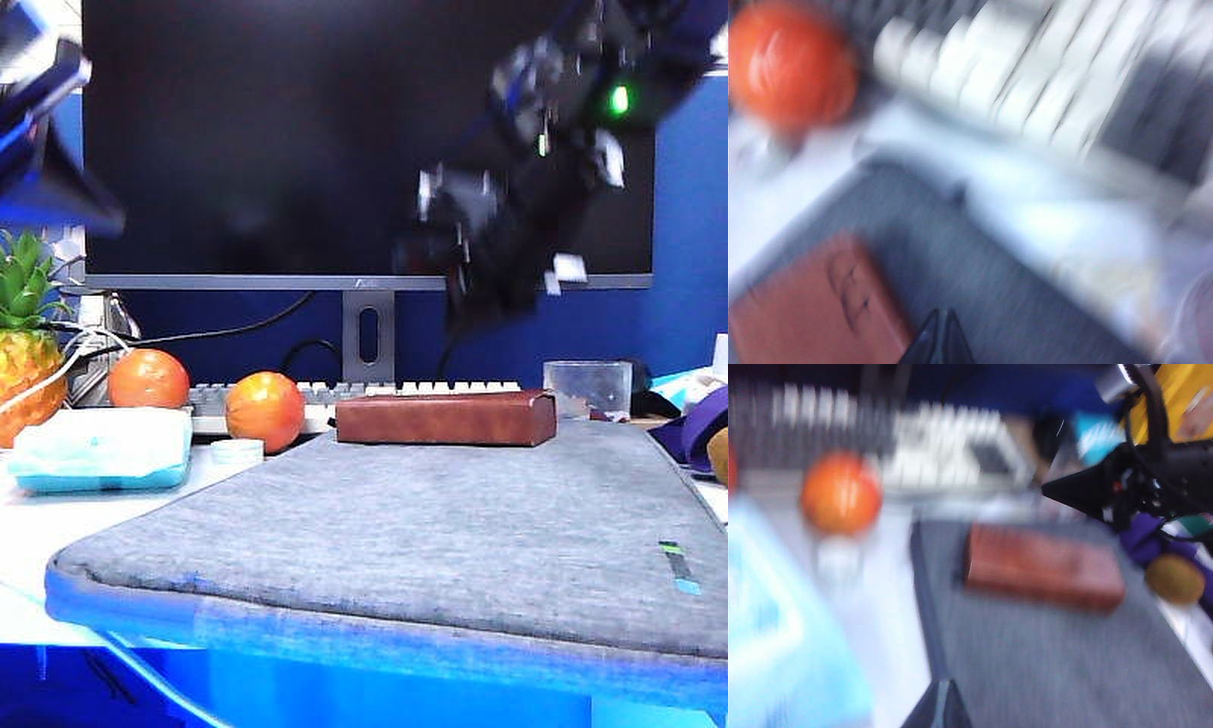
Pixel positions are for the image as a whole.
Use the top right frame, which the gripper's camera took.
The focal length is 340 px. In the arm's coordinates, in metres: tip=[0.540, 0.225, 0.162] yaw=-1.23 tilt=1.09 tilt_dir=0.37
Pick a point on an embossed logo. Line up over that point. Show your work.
Embossed logo: at (846, 302)
Spot straight below the gripper: (965, 346)
Gap right in the image ~ -0.049 m
Gap up in the image ~ 0.013 m
Image right, in the arm's axes = (cos(yaw), sin(yaw)) = (cos(-1.23), sin(-1.23)) = (0.334, -0.942)
Image up, in the arm's axes = (-sin(yaw), cos(yaw)) = (0.942, 0.334)
Move = gap right * image right + gap up * image up = -0.049 * (0.334, -0.942) + 0.013 * (0.942, 0.334) = (-0.004, 0.050) m
New position = tip + move = (0.540, 0.225) + (-0.004, 0.050) = (0.536, 0.275) m
Distance to move = sqrt((-0.004)**2 + 0.050**2) = 0.050 m
Lined up to begin with (within 0.02 m)? 0.050 >= 0.02, so no
